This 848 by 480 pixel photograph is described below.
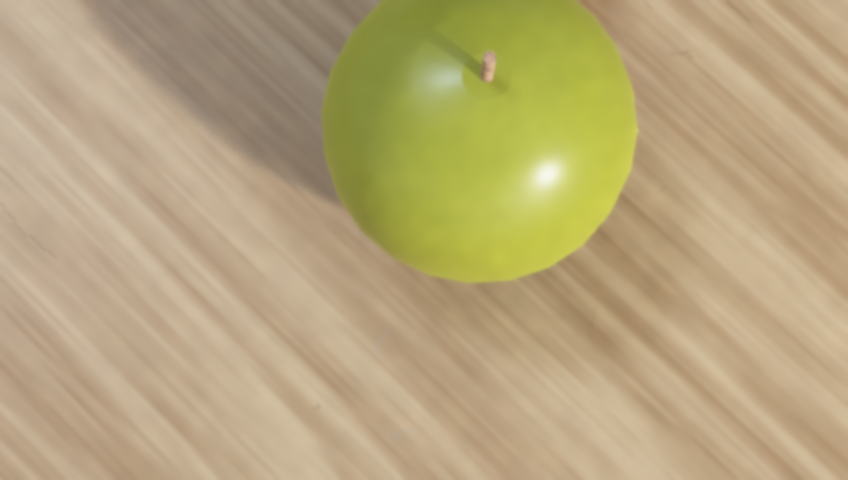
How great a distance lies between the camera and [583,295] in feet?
1.059

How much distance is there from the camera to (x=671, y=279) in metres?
0.324

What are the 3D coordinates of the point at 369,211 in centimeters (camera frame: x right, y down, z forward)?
(-1.1, -0.6, 28.3)

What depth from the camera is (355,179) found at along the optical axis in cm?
28.2

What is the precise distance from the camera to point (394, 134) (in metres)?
0.271

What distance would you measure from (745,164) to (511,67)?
0.088 metres

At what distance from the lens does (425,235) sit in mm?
278

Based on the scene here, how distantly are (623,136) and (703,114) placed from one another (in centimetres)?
5.8

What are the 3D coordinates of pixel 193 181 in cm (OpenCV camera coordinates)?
(-5.5, -1.4, 32.8)

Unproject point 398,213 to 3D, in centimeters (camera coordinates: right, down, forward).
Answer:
(-0.5, -0.5, 27.8)

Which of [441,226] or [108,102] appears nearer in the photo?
[441,226]

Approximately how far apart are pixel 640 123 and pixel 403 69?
0.273ft

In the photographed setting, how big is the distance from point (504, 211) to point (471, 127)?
0.72 inches

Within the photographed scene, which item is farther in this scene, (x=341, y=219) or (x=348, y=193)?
(x=341, y=219)

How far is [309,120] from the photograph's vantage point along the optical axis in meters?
0.332

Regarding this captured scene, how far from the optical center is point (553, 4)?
0.920 feet

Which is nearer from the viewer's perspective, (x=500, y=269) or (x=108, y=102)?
(x=500, y=269)

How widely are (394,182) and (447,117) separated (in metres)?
0.017

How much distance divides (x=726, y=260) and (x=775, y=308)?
0.016 m

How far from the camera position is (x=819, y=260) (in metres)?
0.326

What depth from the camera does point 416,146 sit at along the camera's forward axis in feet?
0.886
